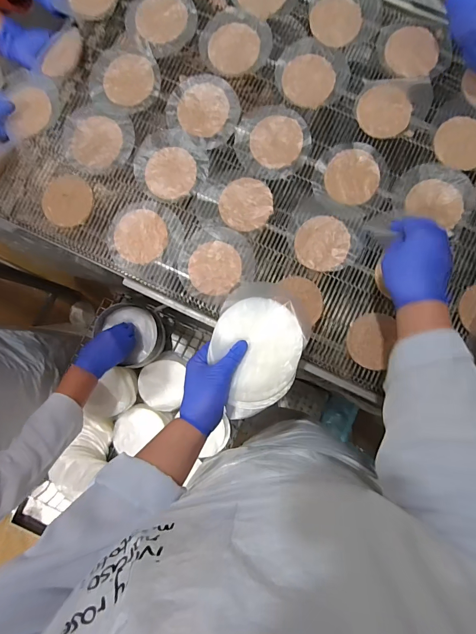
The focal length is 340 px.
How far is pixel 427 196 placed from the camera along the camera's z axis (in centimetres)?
54.5

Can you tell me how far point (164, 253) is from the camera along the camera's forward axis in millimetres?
552

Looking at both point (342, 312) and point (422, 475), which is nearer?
point (422, 475)

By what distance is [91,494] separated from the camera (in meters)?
0.357

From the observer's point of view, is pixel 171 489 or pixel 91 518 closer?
pixel 91 518

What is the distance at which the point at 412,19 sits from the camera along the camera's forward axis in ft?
1.899

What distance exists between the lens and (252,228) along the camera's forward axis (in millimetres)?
549

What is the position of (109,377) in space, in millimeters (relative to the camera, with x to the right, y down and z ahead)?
(-292, 137, 773)

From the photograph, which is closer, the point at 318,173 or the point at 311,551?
the point at 311,551

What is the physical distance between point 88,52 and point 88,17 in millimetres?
65

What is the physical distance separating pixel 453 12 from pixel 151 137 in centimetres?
48.7

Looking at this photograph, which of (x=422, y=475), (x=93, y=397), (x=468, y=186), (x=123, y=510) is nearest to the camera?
(x=422, y=475)

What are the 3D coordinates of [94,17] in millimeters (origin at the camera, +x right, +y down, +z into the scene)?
(-252, -528, 598)

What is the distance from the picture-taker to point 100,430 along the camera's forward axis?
797 mm

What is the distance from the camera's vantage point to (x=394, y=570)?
0.601ft

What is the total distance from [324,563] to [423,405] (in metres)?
0.228

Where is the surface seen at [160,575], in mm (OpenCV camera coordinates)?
(-39, 132, 174)

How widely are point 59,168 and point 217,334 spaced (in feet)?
1.328

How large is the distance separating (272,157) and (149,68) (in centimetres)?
26.1

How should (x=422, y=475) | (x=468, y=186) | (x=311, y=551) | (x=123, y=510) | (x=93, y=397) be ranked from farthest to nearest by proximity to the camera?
(x=93, y=397) > (x=468, y=186) > (x=123, y=510) > (x=422, y=475) > (x=311, y=551)

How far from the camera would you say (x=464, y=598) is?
0.561 feet

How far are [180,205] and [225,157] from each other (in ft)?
0.358

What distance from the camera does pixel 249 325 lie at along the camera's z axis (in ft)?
1.517
